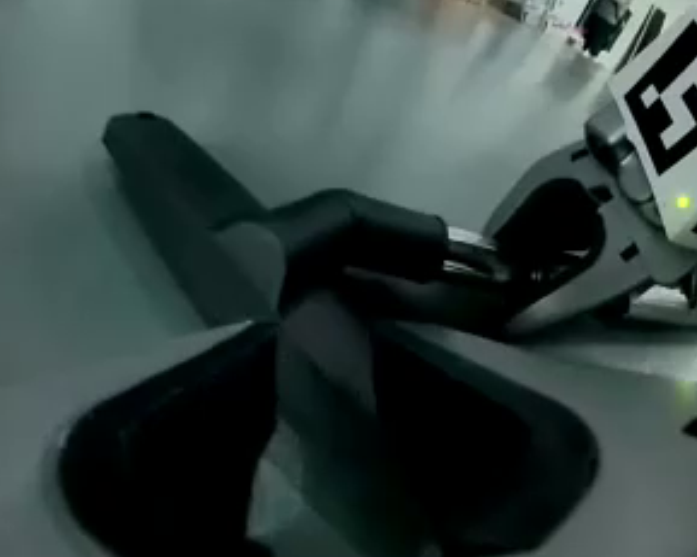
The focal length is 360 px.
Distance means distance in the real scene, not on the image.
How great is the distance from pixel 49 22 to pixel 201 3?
23.3cm

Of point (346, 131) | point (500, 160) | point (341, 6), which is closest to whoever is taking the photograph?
point (346, 131)

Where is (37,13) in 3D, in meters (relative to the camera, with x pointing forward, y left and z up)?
(0.246, 0.349, 0.258)

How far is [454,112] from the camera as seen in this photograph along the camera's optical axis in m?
0.454

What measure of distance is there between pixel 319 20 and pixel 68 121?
0.496 metres

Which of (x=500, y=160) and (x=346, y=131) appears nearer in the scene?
(x=346, y=131)

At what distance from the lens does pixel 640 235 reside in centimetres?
16.7

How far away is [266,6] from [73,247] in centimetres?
54.2

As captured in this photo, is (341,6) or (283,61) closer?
(283,61)

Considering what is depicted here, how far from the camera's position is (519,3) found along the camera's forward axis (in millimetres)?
2701

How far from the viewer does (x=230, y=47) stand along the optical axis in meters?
0.344

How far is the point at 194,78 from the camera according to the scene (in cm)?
28.1

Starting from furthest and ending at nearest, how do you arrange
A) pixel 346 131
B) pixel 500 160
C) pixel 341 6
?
pixel 341 6
pixel 500 160
pixel 346 131

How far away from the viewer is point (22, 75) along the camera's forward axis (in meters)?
0.199

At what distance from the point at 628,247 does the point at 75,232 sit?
28.8 cm

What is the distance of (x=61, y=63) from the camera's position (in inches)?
8.76

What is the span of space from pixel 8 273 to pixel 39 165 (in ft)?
0.265

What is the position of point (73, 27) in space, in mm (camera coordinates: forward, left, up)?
(257, 292, 236)

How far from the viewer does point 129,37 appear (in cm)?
28.3

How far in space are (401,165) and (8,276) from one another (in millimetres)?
297

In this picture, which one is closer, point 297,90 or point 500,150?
point 297,90

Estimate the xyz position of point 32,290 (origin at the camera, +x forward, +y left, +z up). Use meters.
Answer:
(0.139, 0.140, -0.016)

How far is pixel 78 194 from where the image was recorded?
176mm
